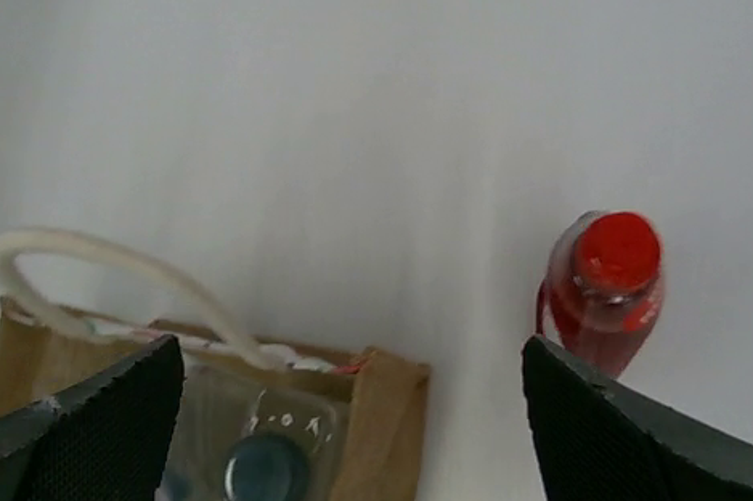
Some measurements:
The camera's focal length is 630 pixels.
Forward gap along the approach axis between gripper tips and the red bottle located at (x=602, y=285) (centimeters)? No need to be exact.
7
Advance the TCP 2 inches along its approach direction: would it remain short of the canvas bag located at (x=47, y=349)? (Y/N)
Y.
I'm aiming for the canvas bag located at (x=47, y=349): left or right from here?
left
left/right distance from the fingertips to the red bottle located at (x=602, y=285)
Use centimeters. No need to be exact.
right 9
